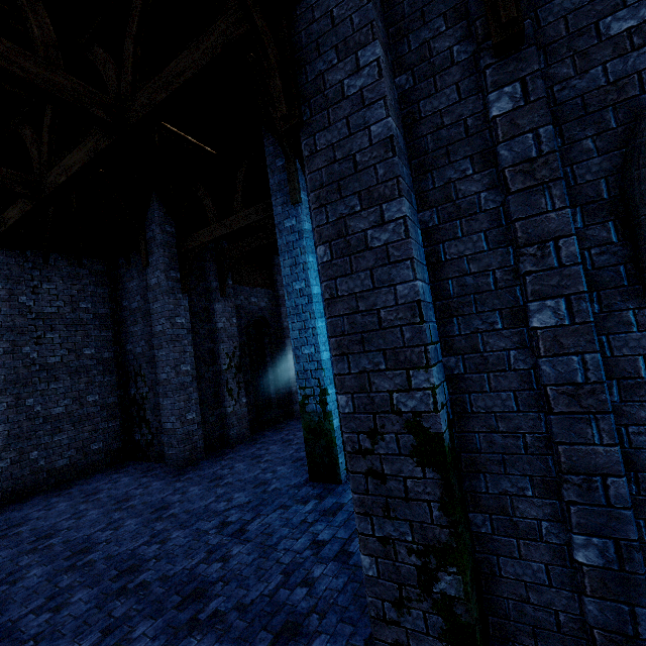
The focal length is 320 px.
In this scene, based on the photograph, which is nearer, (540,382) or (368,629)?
(540,382)

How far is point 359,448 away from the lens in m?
3.15

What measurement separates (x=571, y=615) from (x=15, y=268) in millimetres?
13632

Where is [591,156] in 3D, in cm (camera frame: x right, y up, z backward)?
(220, 136, -265)

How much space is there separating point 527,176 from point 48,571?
8.43 m

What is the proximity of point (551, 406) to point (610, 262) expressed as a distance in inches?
49.2

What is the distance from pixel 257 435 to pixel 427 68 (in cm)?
1179

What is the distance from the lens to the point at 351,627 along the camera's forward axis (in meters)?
3.37

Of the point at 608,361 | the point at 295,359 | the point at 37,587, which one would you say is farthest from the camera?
the point at 295,359

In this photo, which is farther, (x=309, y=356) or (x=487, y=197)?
(x=309, y=356)

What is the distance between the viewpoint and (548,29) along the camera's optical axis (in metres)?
2.79

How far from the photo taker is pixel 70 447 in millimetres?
9914

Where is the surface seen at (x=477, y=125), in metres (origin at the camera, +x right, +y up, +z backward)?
(1.47, 1.87, -3.07)

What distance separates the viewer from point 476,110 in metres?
3.07

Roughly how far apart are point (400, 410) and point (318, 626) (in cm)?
259

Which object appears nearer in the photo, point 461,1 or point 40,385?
point 461,1

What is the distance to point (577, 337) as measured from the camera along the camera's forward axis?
264 centimetres

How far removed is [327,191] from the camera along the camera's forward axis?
3.31 m

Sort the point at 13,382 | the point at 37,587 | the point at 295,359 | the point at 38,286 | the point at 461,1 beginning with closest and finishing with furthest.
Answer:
the point at 461,1 → the point at 37,587 → the point at 295,359 → the point at 13,382 → the point at 38,286

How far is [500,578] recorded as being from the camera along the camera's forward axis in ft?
9.80

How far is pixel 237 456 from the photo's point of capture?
9.89m

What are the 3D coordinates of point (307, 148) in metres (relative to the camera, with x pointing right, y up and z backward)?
(-0.17, 1.85, -3.44)

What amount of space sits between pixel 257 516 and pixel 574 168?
6.83 metres
